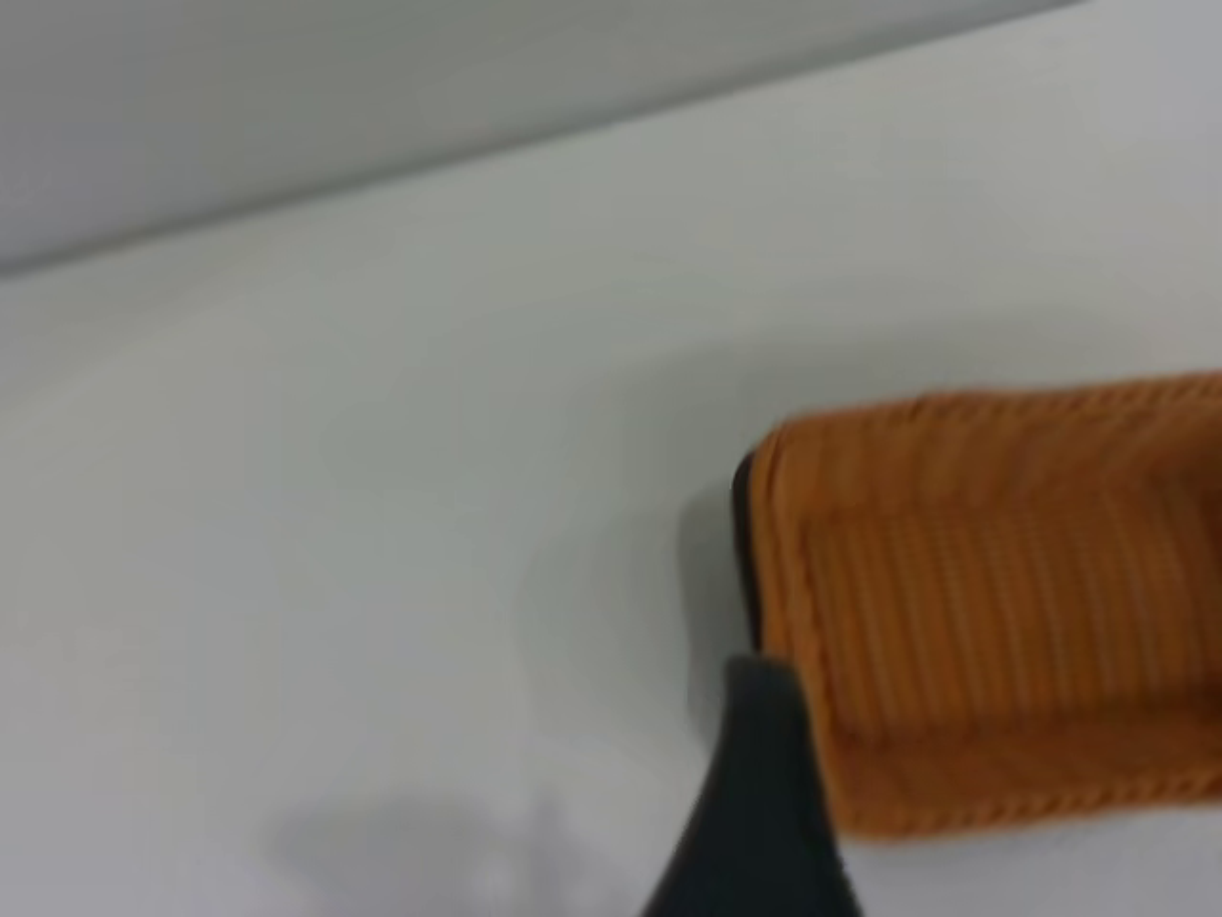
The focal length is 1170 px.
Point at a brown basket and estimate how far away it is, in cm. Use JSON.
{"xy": [993, 595], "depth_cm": 61.6}
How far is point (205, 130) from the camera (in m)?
0.641
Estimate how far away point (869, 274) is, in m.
0.746
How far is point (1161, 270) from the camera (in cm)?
76.7
